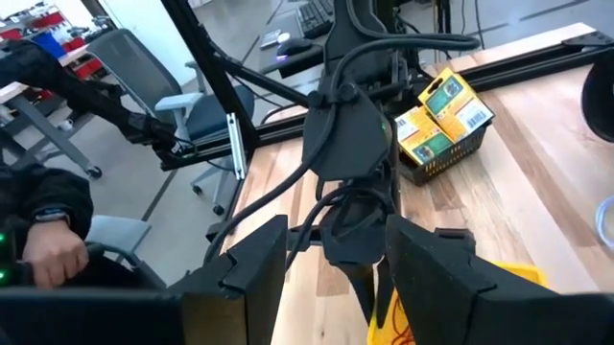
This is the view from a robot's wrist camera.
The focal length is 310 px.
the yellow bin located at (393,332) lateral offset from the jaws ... 7.6 centimeters to the right.
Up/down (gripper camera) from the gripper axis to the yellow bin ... Down.
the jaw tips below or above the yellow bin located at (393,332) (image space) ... Above.
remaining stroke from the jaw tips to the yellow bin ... 14.4 centimeters.
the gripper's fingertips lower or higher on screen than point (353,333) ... Higher.
